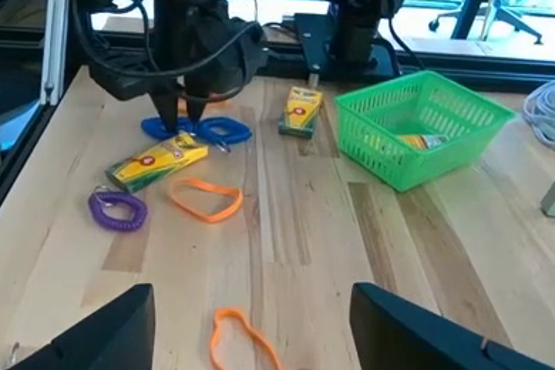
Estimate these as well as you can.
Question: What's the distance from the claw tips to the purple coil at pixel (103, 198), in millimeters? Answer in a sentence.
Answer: Measured from the fingertips, the purple coil at pixel (103, 198) is 321 millimeters away.

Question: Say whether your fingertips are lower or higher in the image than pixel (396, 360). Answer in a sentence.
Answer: The fingertips are higher in the image.

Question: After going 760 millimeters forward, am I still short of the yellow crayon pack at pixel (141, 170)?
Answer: No

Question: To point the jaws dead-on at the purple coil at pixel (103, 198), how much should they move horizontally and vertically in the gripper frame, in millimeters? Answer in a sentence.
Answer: Aligning the claw with the purple coil at pixel (103, 198) in the gripper's own frame takes 113 millimeters to the left and 69 millimeters down.

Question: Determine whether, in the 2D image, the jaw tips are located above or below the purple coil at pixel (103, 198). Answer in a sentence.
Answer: In the 2D image, the jaw tips are below the purple coil at pixel (103, 198).

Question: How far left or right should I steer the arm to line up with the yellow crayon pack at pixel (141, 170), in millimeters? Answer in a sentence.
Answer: The lateral move that lines the hand up with the yellow crayon pack at pixel (141, 170) is 82 millimeters to the left.

